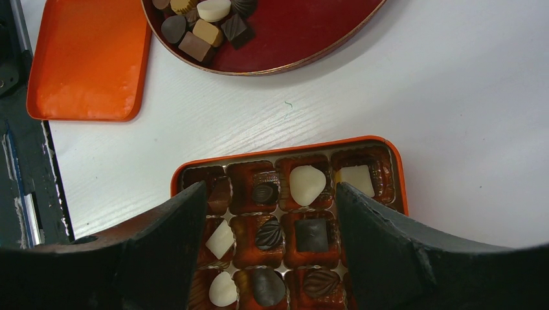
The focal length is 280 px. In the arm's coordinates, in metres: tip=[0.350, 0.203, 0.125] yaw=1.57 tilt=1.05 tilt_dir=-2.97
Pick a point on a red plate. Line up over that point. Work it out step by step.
Red plate: at (302, 27)
Going straight down, the gripper lands at: (301, 190)
Offset right in the image ≈ 0.000 m
Offset up in the image ≈ 0.161 m
Image right, in the arm's axes = (cos(yaw), sin(yaw)) = (cos(1.57), sin(1.57)) = (0.001, 1.000)
Image up, in the arm's axes = (-sin(yaw), cos(yaw)) = (-1.000, 0.001)
Move = offset right × image right + offset up × image up = 0.000 × (0.001, 1.000) + 0.161 × (-1.000, 0.001) = (-0.161, 0.000) m
Target = tip + move = (0.350, 0.203) + (-0.161, 0.000) = (0.189, 0.203) m
Distance to move = √((-0.161)² + 0.000²) = 0.161 m
Lined up before moving (within 0.02 m)? 0.161 ≥ 0.02, so no
